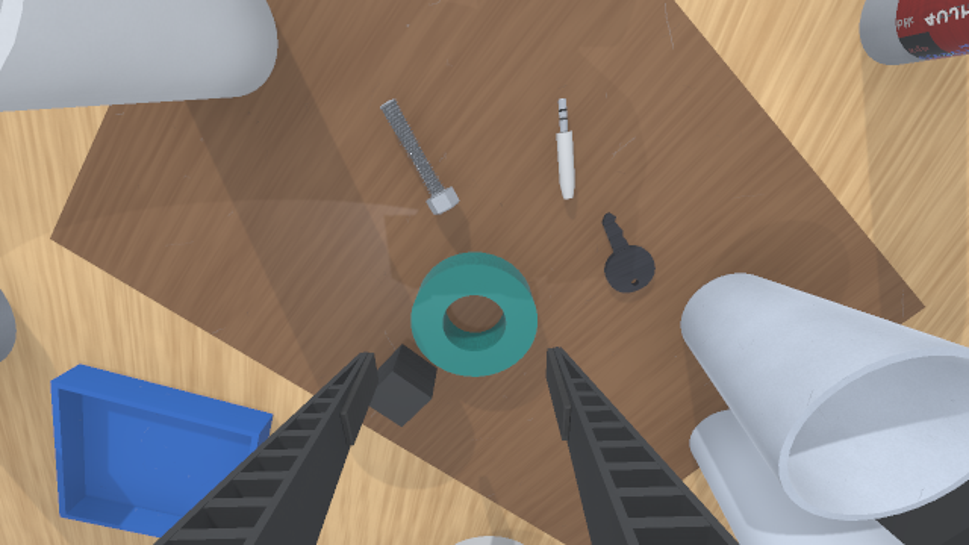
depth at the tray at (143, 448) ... 9.3 inches
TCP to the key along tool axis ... 2.4 inches
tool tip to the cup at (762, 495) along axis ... 0.3 inches
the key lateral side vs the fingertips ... right
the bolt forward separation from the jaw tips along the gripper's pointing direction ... 2.2 inches
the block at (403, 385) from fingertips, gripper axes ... left: 1.3 inches, down: 1.6 inches and forward: 1.5 inches
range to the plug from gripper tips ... 4.1 inches
